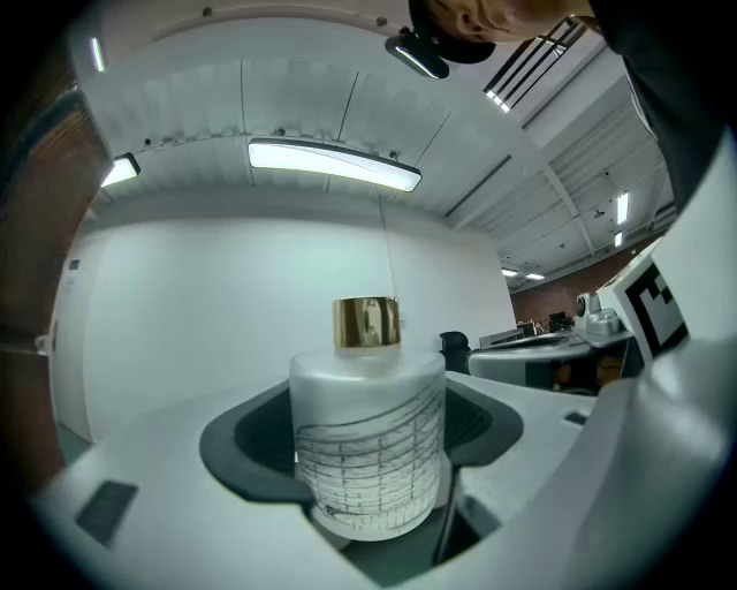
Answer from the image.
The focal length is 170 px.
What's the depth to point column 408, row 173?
4 feet

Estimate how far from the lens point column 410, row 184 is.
4 feet

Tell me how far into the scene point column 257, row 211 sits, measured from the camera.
4 feet

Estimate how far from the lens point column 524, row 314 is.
15 feet

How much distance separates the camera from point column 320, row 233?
5 feet

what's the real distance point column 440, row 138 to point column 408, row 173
2 feet

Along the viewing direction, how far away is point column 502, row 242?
9 feet

